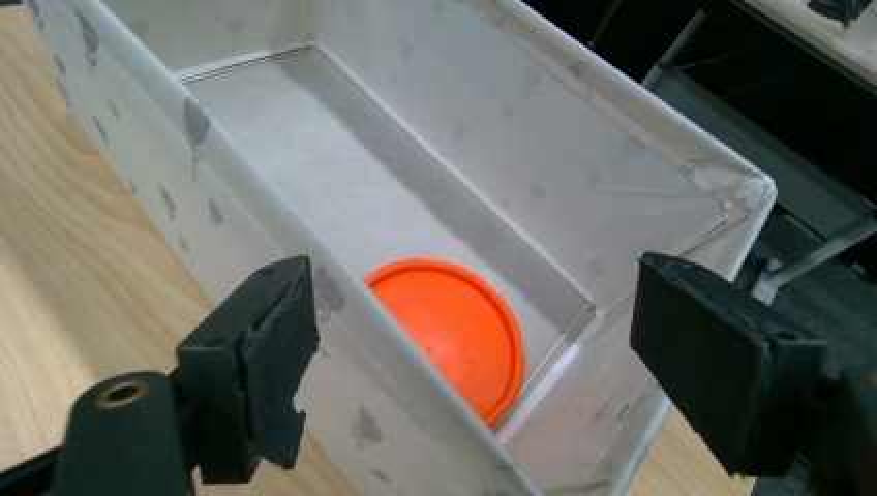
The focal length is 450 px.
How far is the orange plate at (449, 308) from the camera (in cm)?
35.5
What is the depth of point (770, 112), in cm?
142.3
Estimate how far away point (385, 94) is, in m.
0.51
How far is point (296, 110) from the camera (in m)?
0.47
